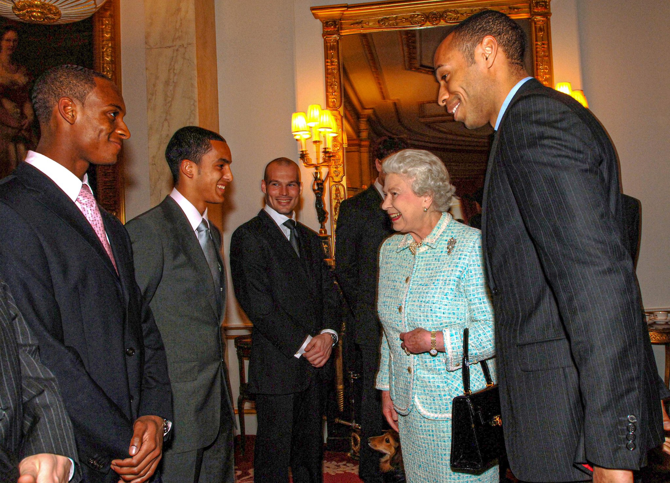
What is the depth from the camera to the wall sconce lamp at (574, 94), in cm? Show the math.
Edge pixels: (555, 85), (588, 105)
Real size across the view ~ 32.4 cm
Apparent size = sqrt((588 - 555)**2 + (105 - 85)**2) = 39 px
Focal length ~ 540 px
Distance from the camera = focal length * real size / apparent size = 540 * 32.4 / 39 = 448.6 cm
